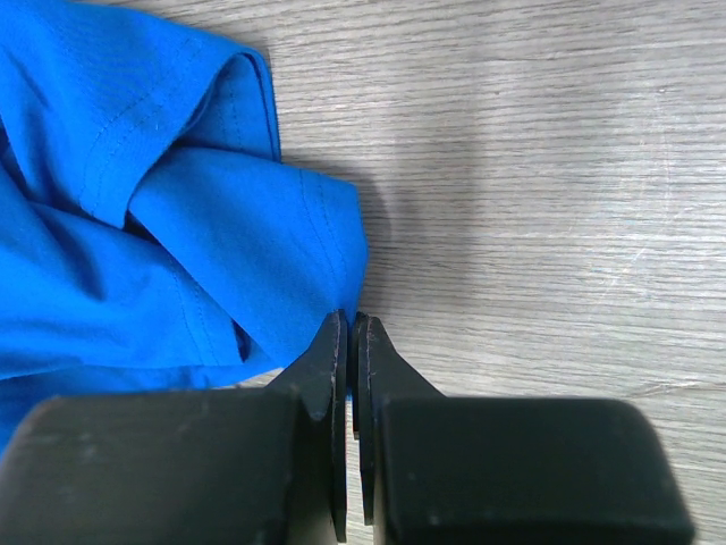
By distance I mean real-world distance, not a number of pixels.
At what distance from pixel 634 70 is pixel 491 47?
0.039 metres

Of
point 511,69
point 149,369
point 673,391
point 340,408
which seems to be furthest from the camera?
point 149,369

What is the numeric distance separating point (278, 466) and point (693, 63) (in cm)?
14.1

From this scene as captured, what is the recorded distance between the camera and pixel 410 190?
0.491ft

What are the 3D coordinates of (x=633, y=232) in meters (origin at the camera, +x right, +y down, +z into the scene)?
(0.082, -0.012, 0.134)

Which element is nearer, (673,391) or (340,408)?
(340,408)

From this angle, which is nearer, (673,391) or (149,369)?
(673,391)

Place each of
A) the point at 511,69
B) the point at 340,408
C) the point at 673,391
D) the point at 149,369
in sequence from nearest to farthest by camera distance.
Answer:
1. the point at 340,408
2. the point at 511,69
3. the point at 673,391
4. the point at 149,369

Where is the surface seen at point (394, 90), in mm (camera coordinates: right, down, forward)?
(9, -57, 139)

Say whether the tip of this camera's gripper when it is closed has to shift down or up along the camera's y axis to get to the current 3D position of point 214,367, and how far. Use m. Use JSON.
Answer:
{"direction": "down", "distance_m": 0.022}

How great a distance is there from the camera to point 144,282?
163 mm

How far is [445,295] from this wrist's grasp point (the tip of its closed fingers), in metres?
0.035

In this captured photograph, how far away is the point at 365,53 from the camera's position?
5.42 inches

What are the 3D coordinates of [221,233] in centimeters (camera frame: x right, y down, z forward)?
(-4.9, -1.3, 15.1)

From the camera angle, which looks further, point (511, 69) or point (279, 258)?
point (279, 258)

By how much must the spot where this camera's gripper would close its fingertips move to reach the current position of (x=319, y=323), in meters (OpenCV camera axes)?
(-0.013, 0.000, 0.008)

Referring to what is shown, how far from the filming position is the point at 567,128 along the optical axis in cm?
12.9

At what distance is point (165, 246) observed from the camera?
6.09 inches

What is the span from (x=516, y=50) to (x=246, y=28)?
0.283 feet

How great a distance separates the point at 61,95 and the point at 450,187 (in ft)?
0.427

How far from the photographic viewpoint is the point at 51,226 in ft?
0.520

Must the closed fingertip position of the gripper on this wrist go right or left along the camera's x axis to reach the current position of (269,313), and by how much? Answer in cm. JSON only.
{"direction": "left", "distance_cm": 3.0}

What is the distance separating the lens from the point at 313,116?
0.491 ft

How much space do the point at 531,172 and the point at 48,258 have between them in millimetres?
165

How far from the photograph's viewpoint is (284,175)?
15.0 cm

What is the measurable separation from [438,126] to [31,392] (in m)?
0.207

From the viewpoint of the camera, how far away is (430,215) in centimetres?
15.1
